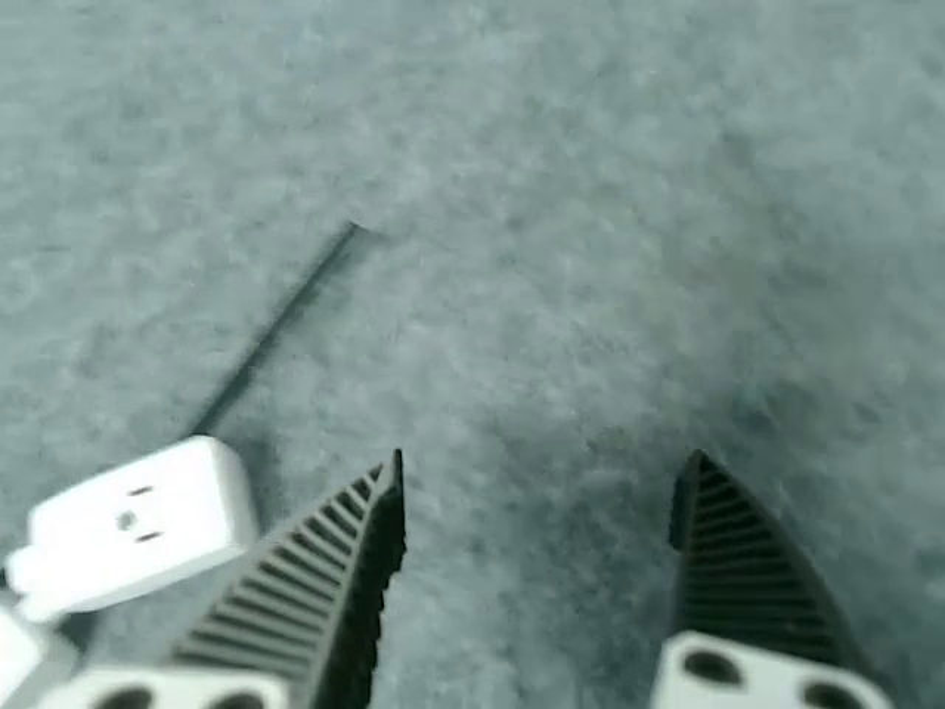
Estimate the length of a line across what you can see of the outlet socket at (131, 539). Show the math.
Real size ≈ 3.3 cm
Opposite edges: (105, 471), (151, 589)
Size in pixels = √((151 − 105)² + (589 − 471)²) = 127 px
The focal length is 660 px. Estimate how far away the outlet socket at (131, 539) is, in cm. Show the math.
Depth = focal length × real size ÷ size in pixels = 660 × 3.3 ÷ 127 = 17.1 cm
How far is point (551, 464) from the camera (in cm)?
17.1
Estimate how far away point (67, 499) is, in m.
0.17
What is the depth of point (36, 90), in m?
0.27
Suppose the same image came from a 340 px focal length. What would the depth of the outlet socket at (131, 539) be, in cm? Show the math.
Depth = focal length × real size ÷ size in pixels = 340 × 3.3 ÷ 127 = 8.8 cm
